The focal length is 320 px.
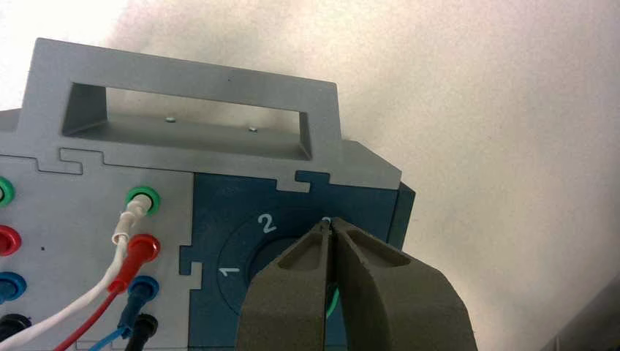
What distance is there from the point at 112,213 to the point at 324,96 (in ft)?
0.354

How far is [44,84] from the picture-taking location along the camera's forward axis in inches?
4.73

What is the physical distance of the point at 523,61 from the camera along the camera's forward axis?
0.804 ft

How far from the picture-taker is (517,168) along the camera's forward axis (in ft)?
0.904

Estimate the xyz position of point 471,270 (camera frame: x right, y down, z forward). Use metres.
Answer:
(0.156, 0.089, 0.303)

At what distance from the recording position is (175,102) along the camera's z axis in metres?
0.211

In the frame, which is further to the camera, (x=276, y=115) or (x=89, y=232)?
(x=276, y=115)

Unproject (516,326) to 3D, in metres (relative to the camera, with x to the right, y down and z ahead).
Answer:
(0.224, 0.161, 0.339)

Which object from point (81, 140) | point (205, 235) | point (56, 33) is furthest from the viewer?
point (56, 33)

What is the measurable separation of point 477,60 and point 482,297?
0.755 ft

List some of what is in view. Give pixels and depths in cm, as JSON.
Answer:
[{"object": "grey handle", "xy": [197, 110], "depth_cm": 21.5}]

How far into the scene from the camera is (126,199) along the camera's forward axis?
0.452 ft

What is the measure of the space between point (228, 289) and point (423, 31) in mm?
213

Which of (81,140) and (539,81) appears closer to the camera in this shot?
(81,140)

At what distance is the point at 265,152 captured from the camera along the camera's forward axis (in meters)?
0.151

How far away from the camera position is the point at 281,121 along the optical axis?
22.8 centimetres

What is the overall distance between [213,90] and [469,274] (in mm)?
290

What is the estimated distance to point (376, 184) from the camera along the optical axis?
15.8cm
